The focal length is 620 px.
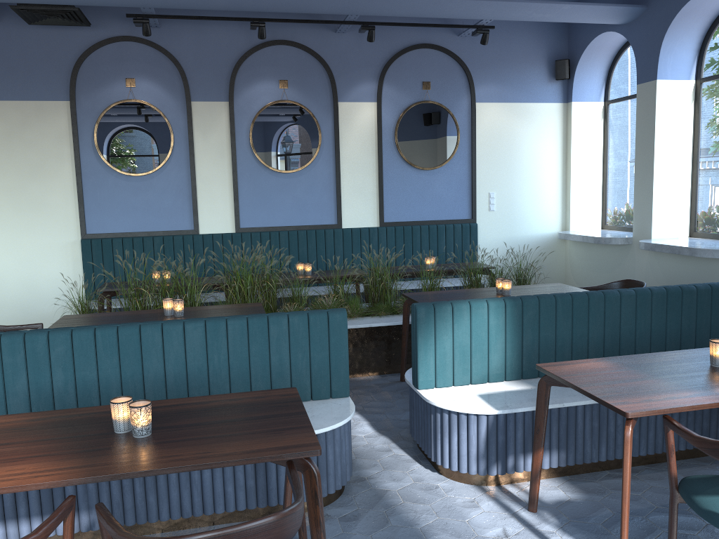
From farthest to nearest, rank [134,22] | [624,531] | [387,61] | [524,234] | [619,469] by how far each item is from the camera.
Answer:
[524,234] > [387,61] > [134,22] > [619,469] > [624,531]

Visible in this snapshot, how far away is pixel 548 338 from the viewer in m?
3.75

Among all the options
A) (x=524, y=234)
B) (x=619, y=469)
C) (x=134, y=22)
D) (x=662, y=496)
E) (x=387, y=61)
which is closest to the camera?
(x=662, y=496)

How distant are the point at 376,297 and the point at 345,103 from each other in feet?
9.53

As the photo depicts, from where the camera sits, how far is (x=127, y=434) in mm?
2254

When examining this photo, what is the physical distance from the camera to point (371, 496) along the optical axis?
10.8 ft

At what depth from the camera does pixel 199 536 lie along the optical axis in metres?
1.51

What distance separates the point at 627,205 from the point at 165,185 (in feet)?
18.7

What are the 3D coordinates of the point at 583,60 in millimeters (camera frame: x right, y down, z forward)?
(2847, -2660, 7904)

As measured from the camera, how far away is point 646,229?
269 inches

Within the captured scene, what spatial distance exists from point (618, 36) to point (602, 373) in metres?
6.12

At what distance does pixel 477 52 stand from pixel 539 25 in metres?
0.92

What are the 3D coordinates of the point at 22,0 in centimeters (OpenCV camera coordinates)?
(-302, -241, 557)

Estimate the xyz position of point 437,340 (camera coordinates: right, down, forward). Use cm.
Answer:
(45, 41, 359)

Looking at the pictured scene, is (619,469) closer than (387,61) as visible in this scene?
Yes

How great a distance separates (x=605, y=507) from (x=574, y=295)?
4.04 feet

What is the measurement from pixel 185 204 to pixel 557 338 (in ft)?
16.2

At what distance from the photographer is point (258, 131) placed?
24.2ft

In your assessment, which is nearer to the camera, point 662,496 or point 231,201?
point 662,496

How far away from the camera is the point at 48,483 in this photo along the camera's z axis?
74.6 inches

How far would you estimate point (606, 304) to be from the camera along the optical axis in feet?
12.5

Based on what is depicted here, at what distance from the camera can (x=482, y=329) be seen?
3647 mm

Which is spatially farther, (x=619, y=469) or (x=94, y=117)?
(x=94, y=117)
